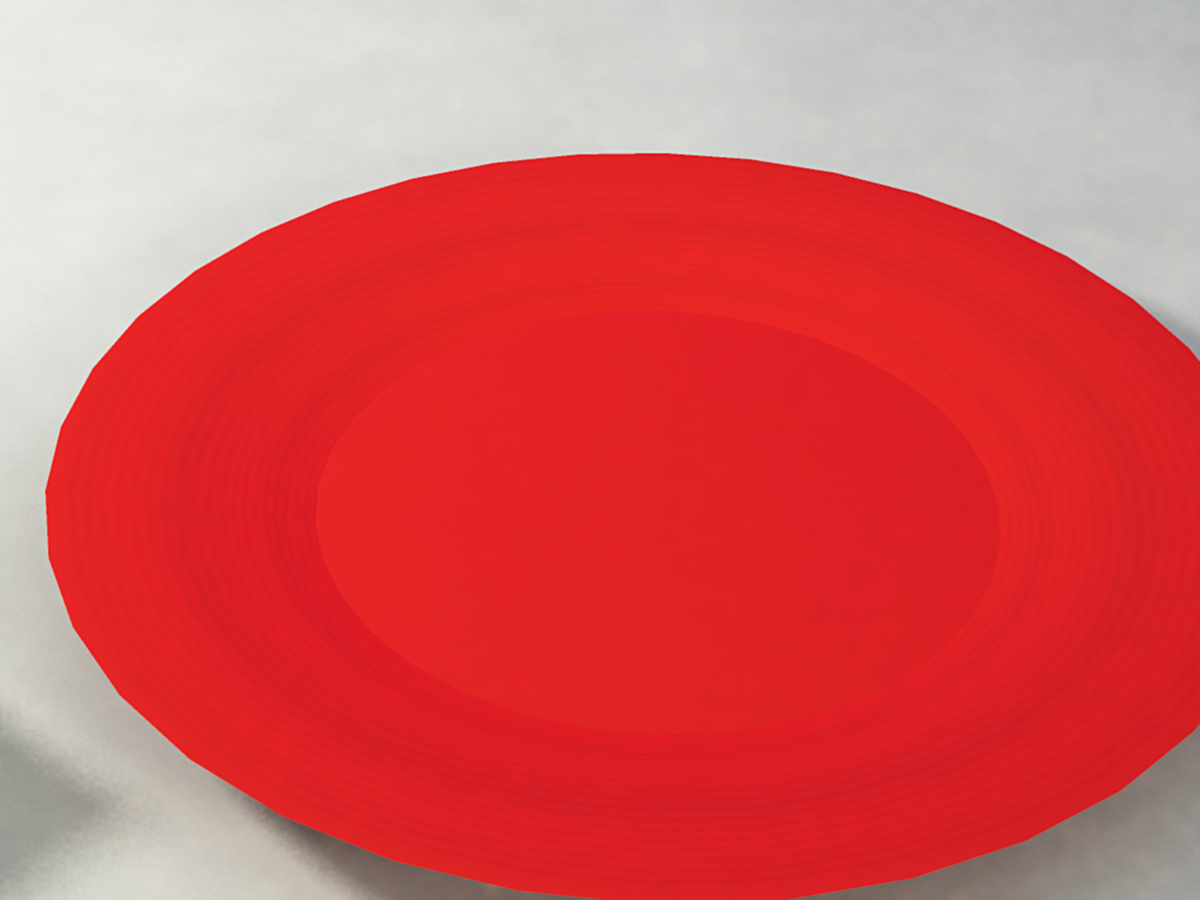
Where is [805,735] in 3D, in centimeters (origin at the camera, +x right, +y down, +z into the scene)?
(3.7, 5.1, 38.9)

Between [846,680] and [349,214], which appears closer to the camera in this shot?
[846,680]

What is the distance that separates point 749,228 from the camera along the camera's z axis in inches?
20.41

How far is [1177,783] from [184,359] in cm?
22.1

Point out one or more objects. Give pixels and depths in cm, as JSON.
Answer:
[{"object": "plate", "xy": [645, 527], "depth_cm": 44.0}]

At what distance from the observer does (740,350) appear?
491 millimetres

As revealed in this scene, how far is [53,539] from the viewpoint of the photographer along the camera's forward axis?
0.413 metres

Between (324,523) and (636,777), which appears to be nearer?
(636,777)

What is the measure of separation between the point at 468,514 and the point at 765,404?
0.243ft

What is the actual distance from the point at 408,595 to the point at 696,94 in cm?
22.6

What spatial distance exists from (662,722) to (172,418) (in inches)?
5.03

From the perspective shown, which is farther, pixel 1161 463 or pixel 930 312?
pixel 930 312

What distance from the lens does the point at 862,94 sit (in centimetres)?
60.0

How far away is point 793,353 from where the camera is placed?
0.491 m

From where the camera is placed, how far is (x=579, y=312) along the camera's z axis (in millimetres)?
502

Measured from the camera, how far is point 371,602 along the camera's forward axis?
42.0 centimetres

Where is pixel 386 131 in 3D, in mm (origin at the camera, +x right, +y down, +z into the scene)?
(-57, -85, 579)

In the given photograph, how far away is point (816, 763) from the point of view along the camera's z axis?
379 mm
